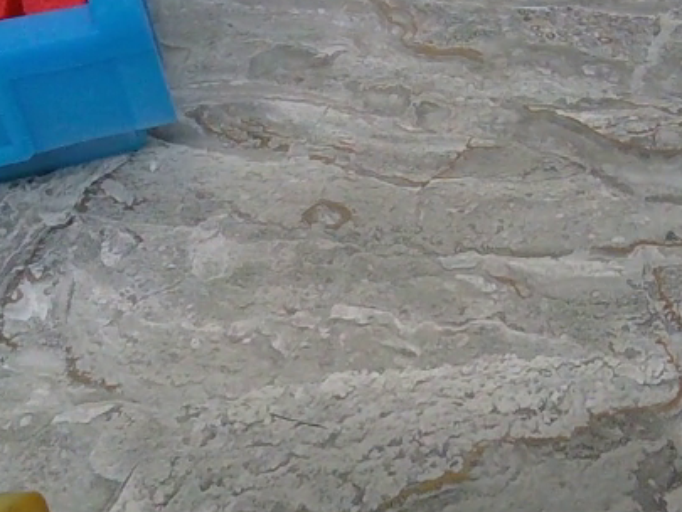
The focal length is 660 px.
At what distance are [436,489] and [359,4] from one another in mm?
199

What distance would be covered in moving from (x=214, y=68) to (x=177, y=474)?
0.153m

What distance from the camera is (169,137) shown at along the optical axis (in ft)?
0.740

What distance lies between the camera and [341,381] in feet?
0.546

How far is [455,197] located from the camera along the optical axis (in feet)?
0.667

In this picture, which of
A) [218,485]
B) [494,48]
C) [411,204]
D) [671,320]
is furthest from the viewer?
[494,48]

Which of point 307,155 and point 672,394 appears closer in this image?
point 672,394

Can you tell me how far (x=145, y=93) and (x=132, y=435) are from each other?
0.305ft

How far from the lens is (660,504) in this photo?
0.470 feet

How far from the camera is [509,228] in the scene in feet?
0.640

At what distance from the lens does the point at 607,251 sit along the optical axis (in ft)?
0.617

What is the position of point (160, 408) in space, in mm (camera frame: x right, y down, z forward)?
(-45, 38, 164)

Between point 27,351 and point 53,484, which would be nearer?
point 53,484

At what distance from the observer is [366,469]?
0.152m

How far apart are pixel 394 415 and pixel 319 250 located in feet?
0.183

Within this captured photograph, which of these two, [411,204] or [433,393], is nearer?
[433,393]

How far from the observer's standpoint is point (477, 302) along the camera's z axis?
7.06 inches

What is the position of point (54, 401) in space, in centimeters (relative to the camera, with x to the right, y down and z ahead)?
(-7.2, 3.7, 16.7)

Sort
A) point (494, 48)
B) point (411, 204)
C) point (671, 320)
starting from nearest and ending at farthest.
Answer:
point (671, 320) → point (411, 204) → point (494, 48)

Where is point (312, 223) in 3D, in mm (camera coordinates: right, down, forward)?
(-8, -10, 199)

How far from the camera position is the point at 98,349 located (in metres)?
0.176

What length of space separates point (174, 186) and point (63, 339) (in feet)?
0.196

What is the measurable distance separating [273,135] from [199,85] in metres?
0.040
